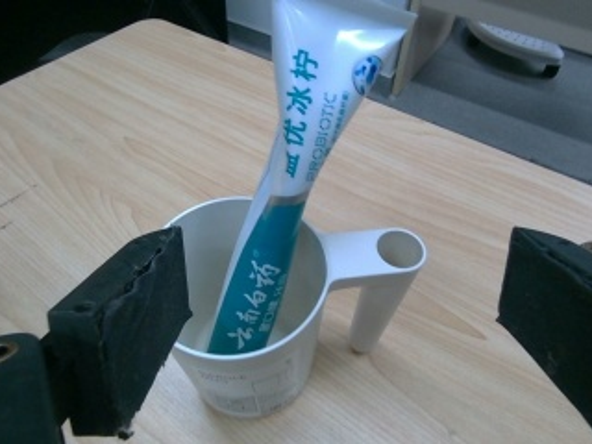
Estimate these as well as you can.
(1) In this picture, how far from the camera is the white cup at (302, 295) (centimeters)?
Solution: 19.5cm
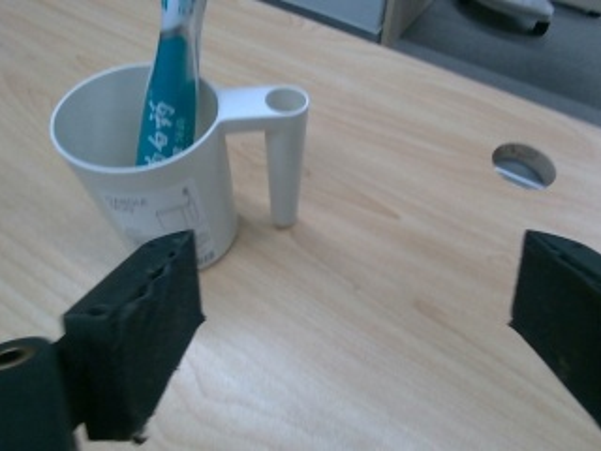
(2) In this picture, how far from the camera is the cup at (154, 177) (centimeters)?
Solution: 17.6cm
